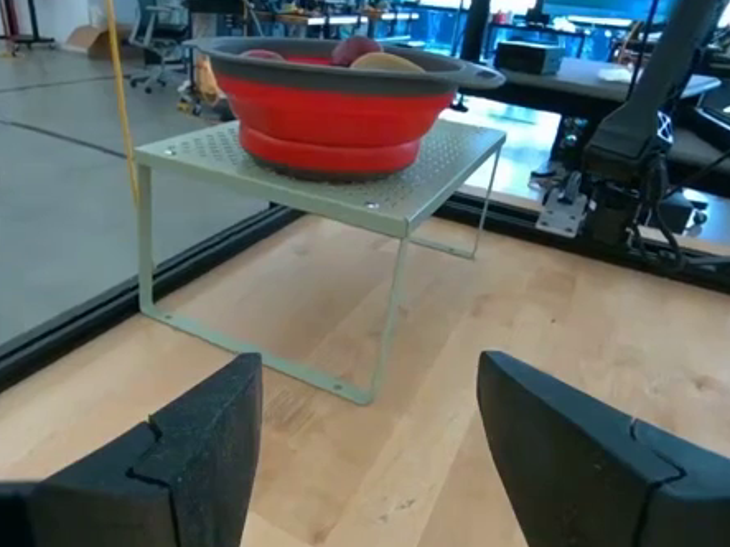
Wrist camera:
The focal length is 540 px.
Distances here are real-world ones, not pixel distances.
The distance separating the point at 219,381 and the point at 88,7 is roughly 635.5 cm.
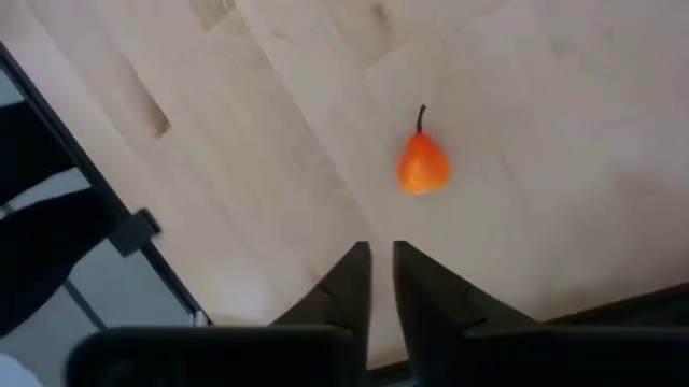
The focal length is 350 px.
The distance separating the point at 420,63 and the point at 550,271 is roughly 15.2 cm.
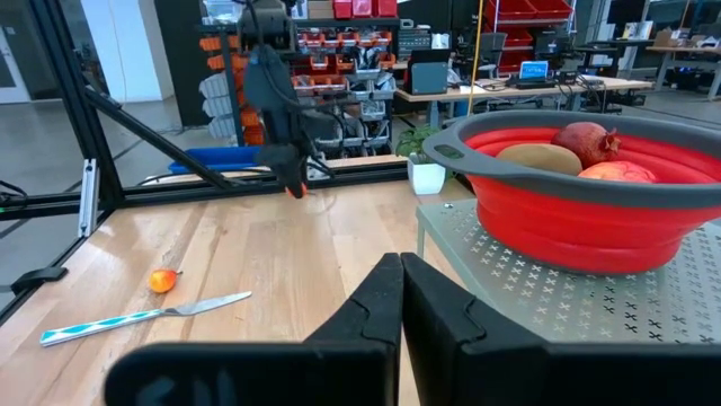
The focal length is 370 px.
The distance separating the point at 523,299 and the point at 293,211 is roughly 54.2 cm.
